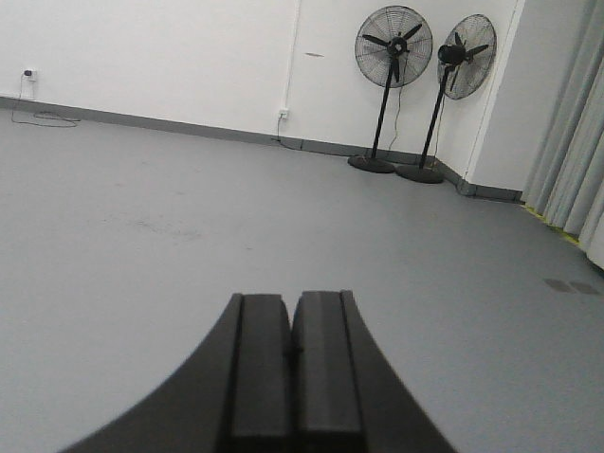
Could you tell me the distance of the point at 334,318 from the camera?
0.384 feet

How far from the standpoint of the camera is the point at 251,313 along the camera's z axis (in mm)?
121

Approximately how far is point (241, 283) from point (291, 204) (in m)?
0.976

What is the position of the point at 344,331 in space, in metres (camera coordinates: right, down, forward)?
(0.010, 0.025, 0.113)

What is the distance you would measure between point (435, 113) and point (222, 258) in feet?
7.603

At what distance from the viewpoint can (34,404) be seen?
46.94 inches

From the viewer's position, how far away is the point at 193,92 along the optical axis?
147.99 inches

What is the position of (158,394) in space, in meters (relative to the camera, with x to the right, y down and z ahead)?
(-0.027, 0.031, 0.090)

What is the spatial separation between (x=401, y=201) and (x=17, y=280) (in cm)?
225.9

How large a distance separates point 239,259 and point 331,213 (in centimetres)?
83.9

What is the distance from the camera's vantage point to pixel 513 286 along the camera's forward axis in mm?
2240

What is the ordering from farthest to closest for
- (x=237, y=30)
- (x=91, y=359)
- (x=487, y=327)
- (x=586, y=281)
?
(x=237, y=30), (x=586, y=281), (x=487, y=327), (x=91, y=359)

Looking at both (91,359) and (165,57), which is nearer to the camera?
(91,359)

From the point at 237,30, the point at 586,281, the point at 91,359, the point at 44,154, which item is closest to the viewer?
the point at 91,359

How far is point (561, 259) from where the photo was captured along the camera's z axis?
2.624 metres

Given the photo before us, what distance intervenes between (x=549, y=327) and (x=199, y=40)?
3.063 m

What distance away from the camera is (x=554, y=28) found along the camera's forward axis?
299.1 centimetres

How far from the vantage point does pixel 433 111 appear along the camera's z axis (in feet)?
11.851

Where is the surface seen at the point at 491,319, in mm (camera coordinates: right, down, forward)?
(760, 373, 1934)

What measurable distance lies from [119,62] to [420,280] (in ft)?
9.504

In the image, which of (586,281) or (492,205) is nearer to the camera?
(586,281)

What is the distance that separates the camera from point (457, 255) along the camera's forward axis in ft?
8.110

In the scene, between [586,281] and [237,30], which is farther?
[237,30]
